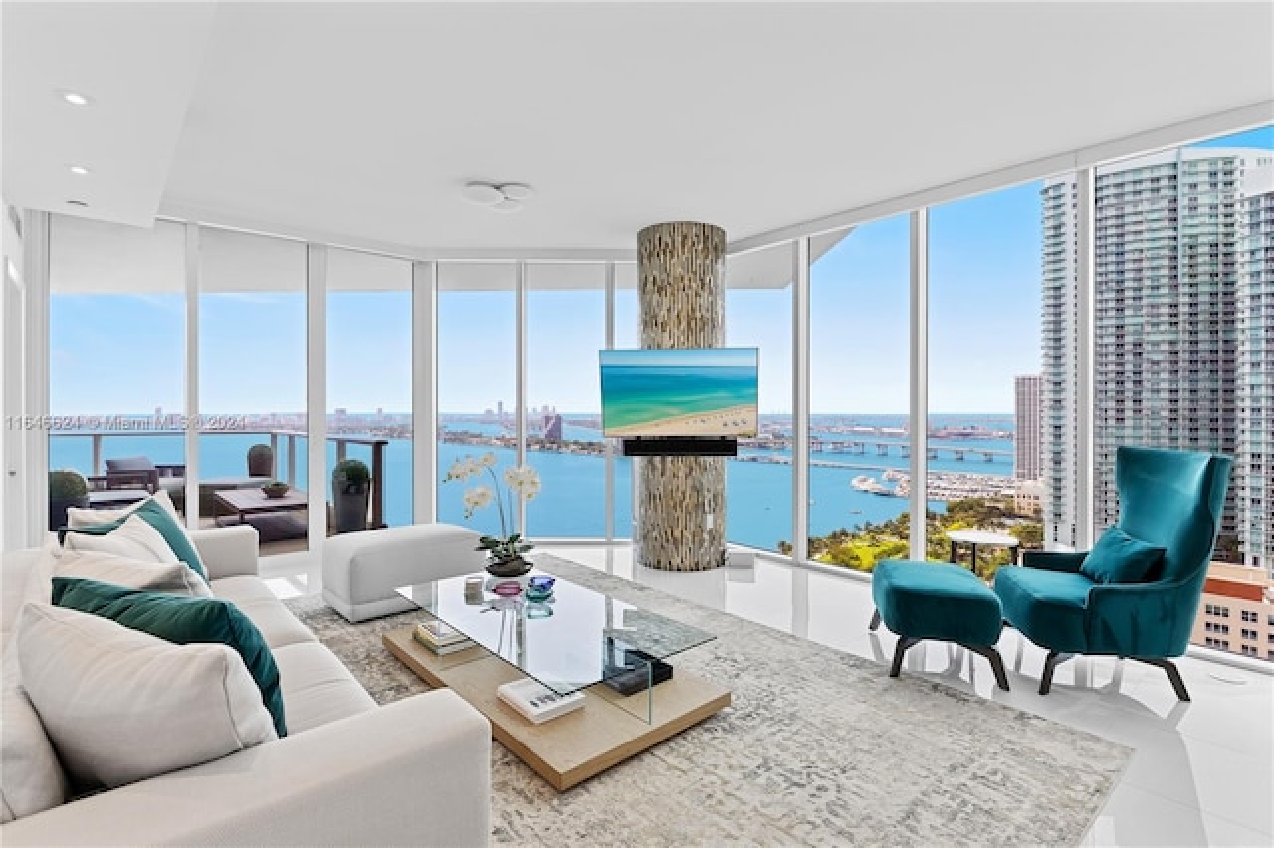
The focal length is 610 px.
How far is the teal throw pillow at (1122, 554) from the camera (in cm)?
279.7
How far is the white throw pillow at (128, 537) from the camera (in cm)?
207.0
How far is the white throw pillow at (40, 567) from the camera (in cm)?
183.5
